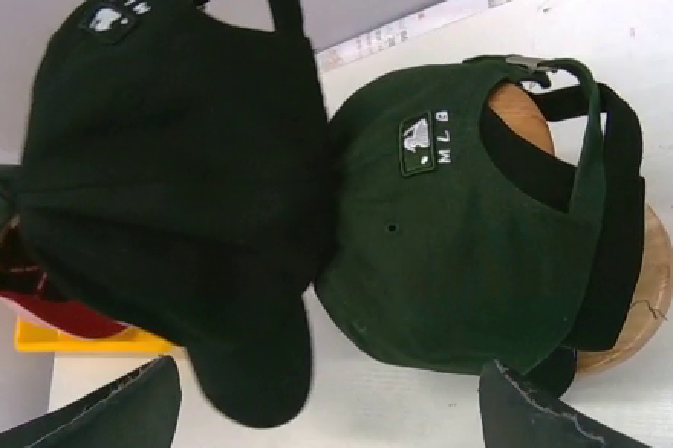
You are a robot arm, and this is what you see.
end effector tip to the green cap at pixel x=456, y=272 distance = 133 mm.
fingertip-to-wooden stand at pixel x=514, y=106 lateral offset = Right by 79 mm.
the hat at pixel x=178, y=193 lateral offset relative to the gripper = Left by 70 mm.
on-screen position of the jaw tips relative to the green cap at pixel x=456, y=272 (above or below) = Below.
